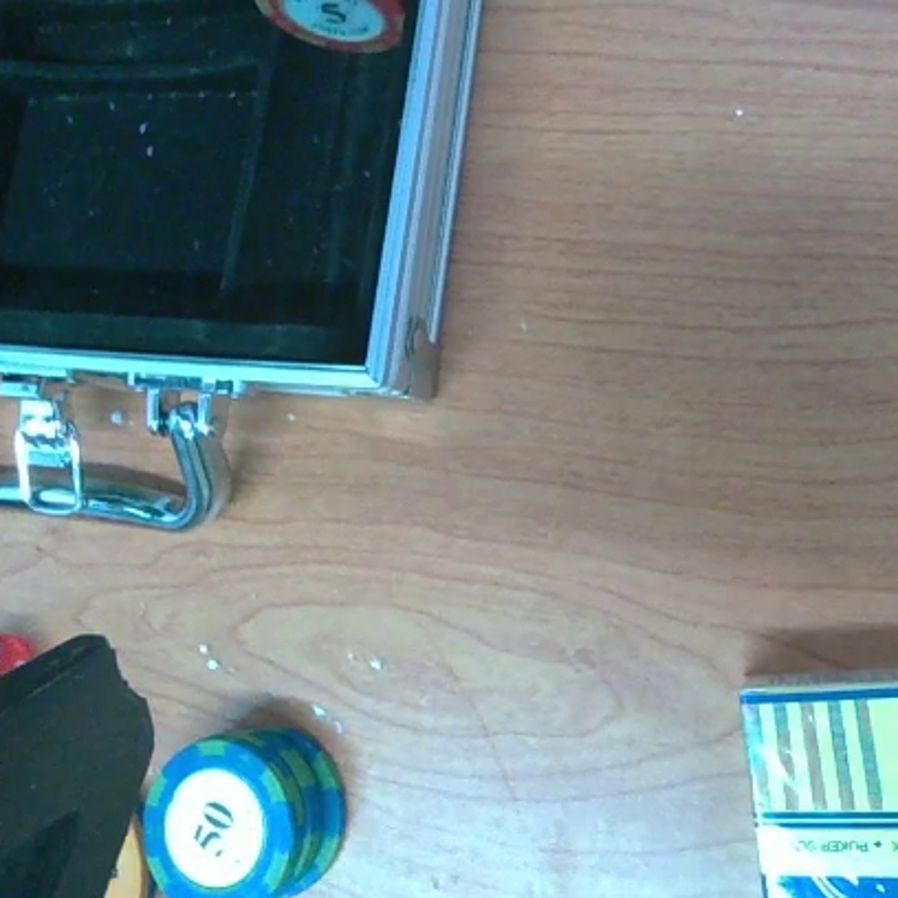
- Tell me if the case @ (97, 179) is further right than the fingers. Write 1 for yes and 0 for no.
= 0
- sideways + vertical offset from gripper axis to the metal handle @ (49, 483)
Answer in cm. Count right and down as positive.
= [-13.6, 5.7]
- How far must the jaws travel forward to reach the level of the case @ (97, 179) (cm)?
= 18.5
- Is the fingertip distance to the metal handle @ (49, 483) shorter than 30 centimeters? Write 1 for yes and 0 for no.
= 1
